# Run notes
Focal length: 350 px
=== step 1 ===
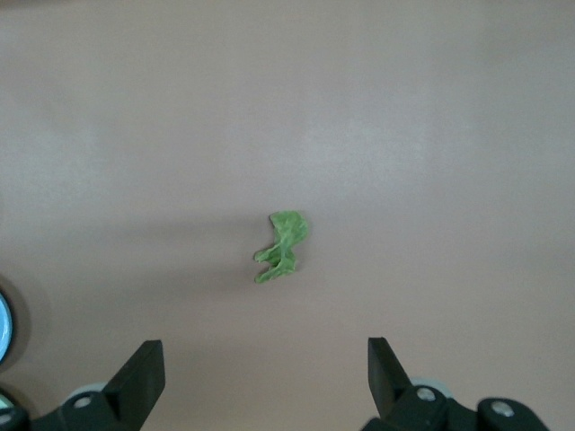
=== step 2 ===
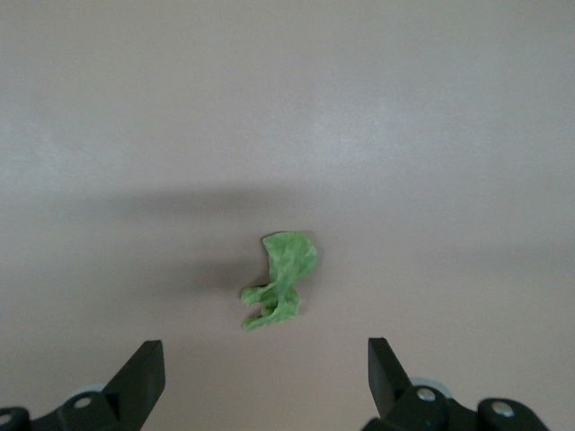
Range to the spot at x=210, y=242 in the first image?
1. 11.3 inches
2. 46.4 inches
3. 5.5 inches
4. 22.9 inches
4.
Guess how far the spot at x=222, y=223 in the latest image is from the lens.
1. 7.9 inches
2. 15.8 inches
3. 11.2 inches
2.
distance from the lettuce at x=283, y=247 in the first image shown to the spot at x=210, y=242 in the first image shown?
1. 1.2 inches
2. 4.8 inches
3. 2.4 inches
2.
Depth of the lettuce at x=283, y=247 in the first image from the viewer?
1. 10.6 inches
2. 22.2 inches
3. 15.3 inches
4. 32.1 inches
2.
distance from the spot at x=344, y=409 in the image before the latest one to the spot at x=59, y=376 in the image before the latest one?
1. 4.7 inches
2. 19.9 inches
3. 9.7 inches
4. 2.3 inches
2.
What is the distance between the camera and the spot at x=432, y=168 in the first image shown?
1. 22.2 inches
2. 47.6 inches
1.
